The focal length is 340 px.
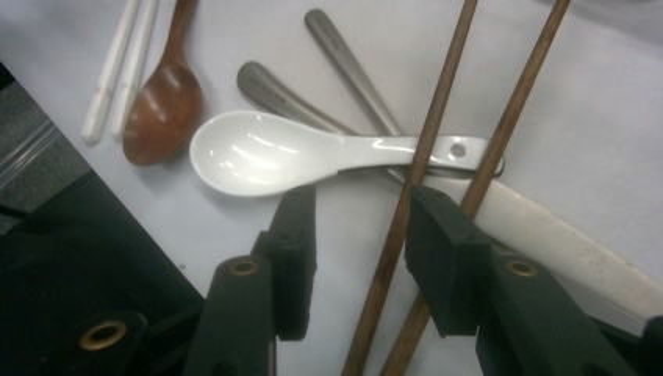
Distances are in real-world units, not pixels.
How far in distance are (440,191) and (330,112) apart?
9.4 cm

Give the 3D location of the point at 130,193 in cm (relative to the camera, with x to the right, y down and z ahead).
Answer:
(-10.4, 0.3, 17.5)

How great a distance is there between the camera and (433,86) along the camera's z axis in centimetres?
17.0

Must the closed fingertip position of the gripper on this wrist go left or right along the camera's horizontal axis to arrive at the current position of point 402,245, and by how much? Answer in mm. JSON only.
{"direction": "right", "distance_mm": 21}

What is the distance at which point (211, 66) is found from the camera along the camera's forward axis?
0.200m

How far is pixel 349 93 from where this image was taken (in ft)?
0.579

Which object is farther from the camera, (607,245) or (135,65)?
(135,65)

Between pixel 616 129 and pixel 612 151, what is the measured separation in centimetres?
1.1

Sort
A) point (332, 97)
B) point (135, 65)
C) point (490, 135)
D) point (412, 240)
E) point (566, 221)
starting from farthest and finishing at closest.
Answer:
point (135, 65), point (332, 97), point (490, 135), point (566, 221), point (412, 240)

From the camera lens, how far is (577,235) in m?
0.125

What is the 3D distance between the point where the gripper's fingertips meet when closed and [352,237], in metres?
0.038

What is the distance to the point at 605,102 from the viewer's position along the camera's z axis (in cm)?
15.2

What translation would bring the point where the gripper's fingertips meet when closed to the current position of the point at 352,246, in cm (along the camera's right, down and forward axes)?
(0.0, 1.9, 3.4)

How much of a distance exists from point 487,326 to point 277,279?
0.142 ft

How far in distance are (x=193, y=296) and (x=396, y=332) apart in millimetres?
94

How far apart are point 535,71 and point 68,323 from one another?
249mm

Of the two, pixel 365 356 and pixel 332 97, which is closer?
pixel 365 356

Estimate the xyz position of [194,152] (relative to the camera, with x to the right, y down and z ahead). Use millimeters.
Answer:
(-62, -16, 153)

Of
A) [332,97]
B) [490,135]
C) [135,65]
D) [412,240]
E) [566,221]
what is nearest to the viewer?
[412,240]

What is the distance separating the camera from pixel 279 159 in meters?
0.156

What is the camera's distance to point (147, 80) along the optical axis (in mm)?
187

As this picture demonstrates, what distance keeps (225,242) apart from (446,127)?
0.380 ft

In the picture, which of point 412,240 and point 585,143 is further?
point 585,143

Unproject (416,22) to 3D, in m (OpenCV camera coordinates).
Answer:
(0.047, -0.091, 0.187)

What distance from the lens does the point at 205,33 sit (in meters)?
0.212

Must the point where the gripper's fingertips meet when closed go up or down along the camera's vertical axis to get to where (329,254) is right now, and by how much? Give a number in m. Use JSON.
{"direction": "down", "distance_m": 0.022}

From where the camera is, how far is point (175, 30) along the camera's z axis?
20.2 cm
